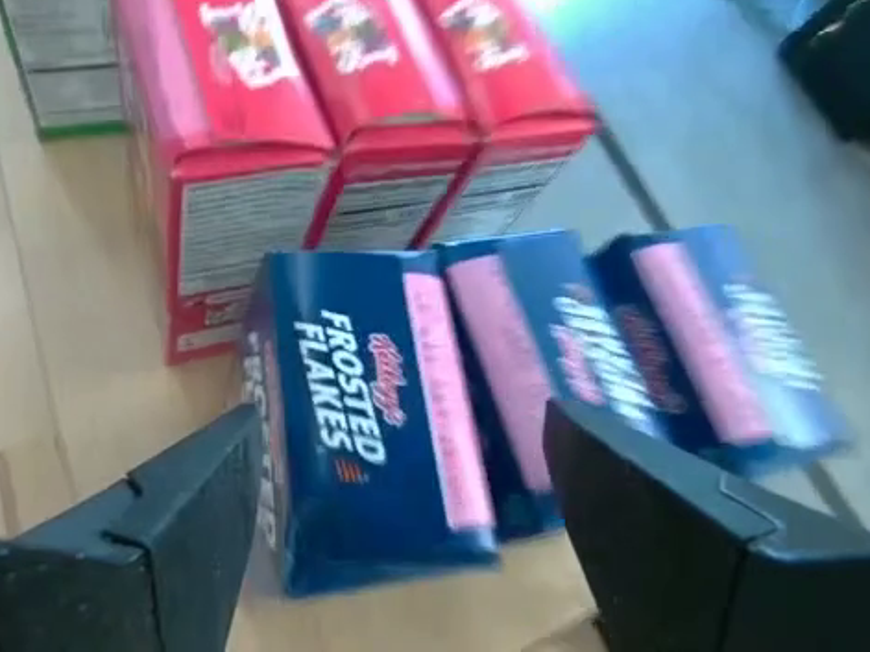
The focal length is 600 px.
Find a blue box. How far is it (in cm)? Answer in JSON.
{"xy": [747, 412], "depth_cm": 14.3}
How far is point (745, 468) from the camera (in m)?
0.143
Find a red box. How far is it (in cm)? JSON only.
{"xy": [235, 144], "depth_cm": 13.8}
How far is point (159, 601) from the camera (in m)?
0.062
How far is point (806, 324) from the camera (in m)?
1.672
